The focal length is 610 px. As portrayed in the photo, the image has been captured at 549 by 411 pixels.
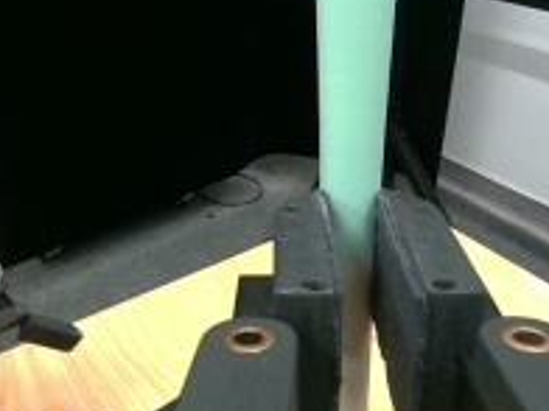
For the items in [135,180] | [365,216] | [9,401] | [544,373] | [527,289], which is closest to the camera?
[544,373]

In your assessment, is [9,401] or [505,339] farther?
[9,401]

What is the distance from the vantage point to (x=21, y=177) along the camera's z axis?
1463 millimetres

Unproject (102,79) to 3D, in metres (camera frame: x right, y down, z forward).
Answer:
(-0.409, -0.302, 1.470)

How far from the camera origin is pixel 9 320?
410 mm

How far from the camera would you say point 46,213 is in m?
1.548

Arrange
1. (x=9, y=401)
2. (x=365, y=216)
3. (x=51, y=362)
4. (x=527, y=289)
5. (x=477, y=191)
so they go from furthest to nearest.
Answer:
1. (x=477, y=191)
2. (x=527, y=289)
3. (x=51, y=362)
4. (x=9, y=401)
5. (x=365, y=216)

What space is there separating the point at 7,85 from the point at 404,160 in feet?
3.161

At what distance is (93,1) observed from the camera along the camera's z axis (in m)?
1.373

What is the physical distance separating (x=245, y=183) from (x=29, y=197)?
692mm

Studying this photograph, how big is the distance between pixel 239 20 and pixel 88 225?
0.677m

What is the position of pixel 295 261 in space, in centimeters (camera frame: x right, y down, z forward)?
(0.3, 0.8, 8.2)

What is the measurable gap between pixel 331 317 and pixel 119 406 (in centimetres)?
45.2

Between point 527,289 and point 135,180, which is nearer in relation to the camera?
point 527,289

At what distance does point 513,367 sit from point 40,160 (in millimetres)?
1529

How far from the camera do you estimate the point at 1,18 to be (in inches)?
50.32

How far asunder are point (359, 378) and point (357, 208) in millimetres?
42

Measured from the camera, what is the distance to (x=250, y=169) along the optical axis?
2055mm

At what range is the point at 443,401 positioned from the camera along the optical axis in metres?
0.078

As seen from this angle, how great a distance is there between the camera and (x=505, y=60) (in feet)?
5.143

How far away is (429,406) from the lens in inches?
3.06

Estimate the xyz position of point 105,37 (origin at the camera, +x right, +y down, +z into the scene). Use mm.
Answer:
(-392, -391, 1429)

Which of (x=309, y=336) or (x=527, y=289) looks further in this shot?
(x=527, y=289)
